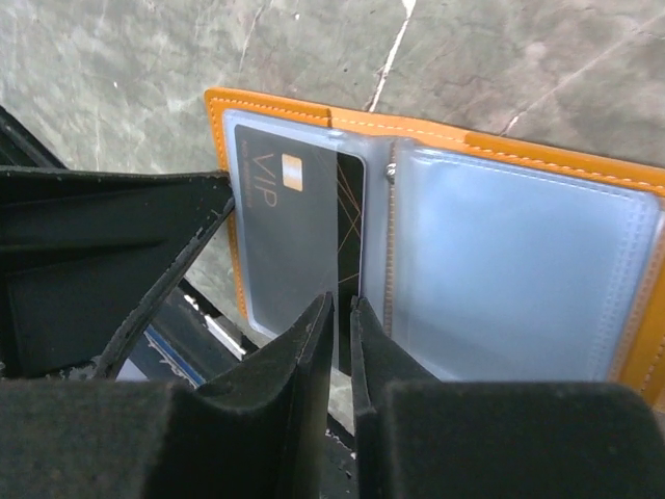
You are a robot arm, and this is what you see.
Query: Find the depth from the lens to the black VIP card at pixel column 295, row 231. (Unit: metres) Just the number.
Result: 0.16
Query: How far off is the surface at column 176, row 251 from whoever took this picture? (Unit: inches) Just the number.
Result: 6
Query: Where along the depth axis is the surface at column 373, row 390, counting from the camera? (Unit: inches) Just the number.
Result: 3
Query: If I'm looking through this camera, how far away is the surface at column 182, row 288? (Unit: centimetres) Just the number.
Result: 25
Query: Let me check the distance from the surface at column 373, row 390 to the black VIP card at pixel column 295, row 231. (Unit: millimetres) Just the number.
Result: 91
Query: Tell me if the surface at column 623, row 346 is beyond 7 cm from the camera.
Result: yes
